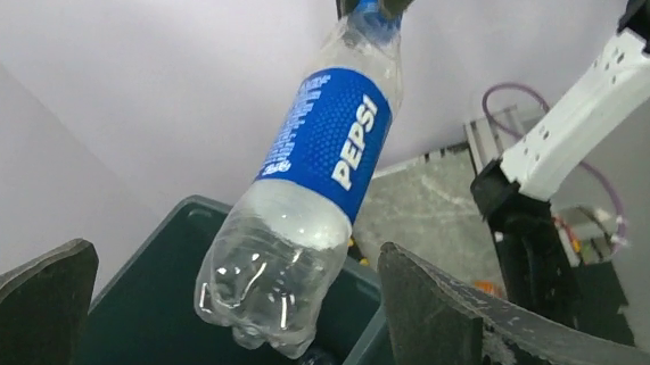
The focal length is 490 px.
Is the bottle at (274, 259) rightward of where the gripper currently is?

Yes

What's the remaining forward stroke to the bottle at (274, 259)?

~27 mm

